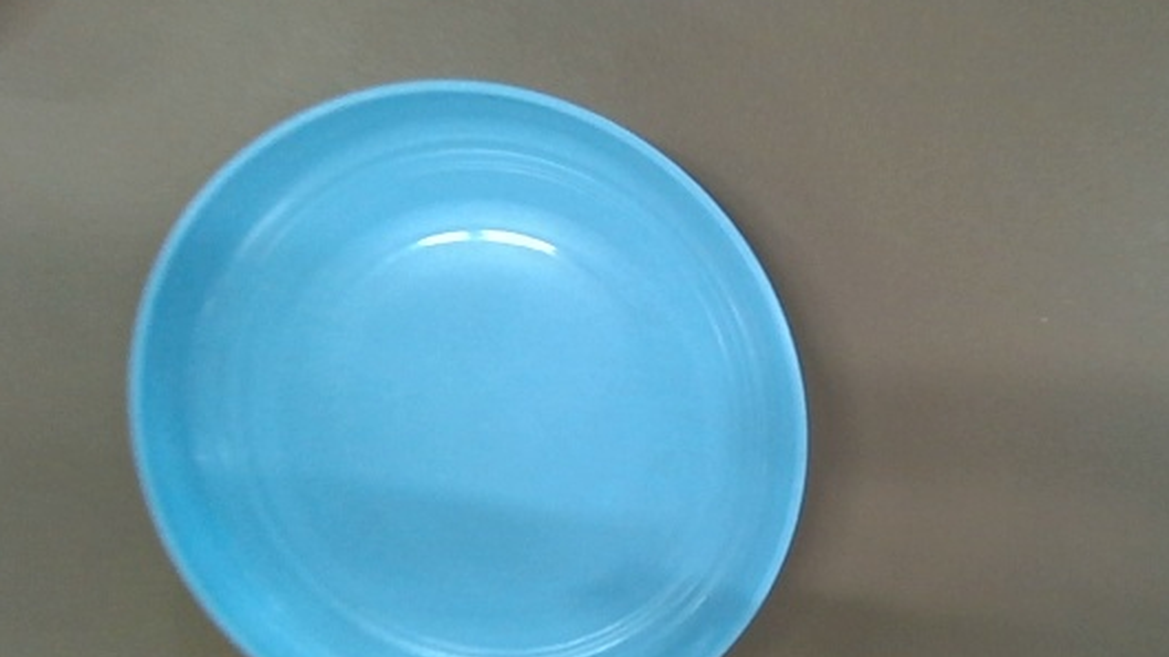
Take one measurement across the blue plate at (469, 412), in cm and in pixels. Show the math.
Physical size ≈ 20.2 cm
Opposite edges: (149, 283), (789, 546)
Apparent size = √((789 - 149)² + (546 - 283)²) = 692 px
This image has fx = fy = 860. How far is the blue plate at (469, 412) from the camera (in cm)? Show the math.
Distance from the camera = focal length · physical size / apparent size = 860 · 20.2 / 692 = 25.1 cm
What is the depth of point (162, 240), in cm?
26.6
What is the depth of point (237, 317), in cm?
25.8
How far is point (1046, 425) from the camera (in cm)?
26.0
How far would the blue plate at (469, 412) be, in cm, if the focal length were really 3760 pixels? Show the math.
Distance from the camera = focal length · physical size / apparent size = 3760 · 20.2 / 692 = 109.8 cm
